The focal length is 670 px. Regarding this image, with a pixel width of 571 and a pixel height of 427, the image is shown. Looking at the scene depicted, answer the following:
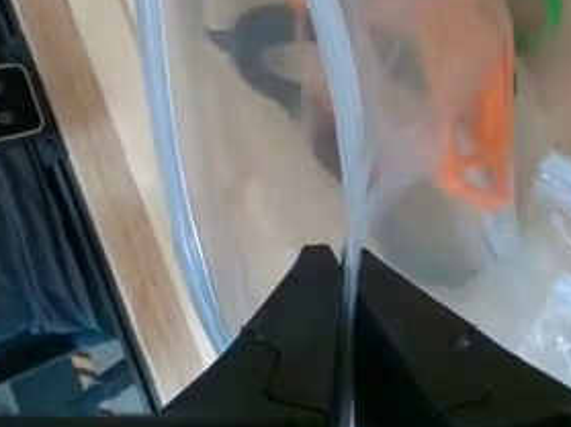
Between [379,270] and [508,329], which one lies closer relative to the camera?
[379,270]

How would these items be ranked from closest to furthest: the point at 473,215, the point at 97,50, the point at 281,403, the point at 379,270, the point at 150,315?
the point at 281,403, the point at 379,270, the point at 473,215, the point at 97,50, the point at 150,315

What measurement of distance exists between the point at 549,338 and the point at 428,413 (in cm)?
21.5

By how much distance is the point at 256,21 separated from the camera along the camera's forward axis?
11.58 inches

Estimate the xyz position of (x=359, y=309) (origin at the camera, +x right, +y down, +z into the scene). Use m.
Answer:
(0.010, 0.012, 0.087)

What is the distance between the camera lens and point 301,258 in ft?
0.329

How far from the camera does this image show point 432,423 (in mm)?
63

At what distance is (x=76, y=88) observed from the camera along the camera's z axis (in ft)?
1.245

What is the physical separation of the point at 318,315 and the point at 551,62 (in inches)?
7.19

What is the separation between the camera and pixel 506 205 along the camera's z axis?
25.5 cm

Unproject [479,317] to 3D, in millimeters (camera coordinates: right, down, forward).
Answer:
(77, 41, 266)

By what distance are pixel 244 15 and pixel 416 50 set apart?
0.086 m

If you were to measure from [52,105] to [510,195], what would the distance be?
0.900 feet

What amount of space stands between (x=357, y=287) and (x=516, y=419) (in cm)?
3.4

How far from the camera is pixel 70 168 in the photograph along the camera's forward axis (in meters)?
0.406

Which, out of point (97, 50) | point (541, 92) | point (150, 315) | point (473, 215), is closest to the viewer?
point (541, 92)

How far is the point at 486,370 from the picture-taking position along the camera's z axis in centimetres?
6.8

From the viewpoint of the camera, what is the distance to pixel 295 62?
289 millimetres

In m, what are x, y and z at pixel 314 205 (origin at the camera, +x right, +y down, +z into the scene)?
(0.013, -0.004, 0.308)

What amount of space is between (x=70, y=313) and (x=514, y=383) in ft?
2.478

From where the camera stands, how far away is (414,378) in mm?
68

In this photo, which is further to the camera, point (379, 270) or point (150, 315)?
point (150, 315)
